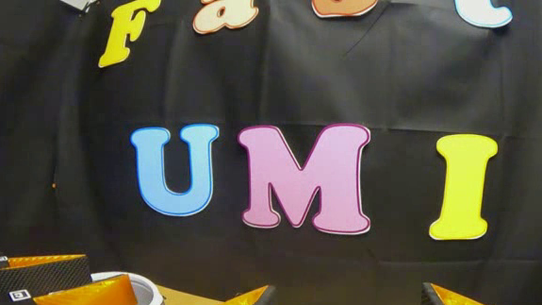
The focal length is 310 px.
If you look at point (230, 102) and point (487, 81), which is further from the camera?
point (230, 102)

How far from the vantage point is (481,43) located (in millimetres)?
500

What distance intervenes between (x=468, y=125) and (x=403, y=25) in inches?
10.62

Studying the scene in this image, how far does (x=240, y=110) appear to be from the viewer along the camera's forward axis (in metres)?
0.744

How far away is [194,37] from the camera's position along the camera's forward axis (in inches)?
32.34

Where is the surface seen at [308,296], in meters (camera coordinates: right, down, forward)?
(0.079, 0.388, 0.672)

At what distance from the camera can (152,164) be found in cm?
85.5

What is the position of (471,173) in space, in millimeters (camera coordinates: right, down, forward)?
(390, 37, 517)

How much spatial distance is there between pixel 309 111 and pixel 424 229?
1.207 ft

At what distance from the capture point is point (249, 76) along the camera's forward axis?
731mm

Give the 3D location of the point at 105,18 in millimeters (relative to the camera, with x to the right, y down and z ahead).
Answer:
(-686, -607, 993)

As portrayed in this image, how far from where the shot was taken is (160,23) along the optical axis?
2.861 feet

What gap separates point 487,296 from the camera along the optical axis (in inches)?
19.54

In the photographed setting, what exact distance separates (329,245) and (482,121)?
17.40 inches

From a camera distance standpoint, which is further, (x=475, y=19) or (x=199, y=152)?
(x=199, y=152)

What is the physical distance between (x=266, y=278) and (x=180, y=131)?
48.6cm

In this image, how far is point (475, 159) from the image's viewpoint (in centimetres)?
51.3

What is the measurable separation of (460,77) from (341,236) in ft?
1.491

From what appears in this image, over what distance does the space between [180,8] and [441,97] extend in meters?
0.789

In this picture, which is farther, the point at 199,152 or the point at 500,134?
the point at 199,152

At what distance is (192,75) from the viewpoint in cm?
81.8
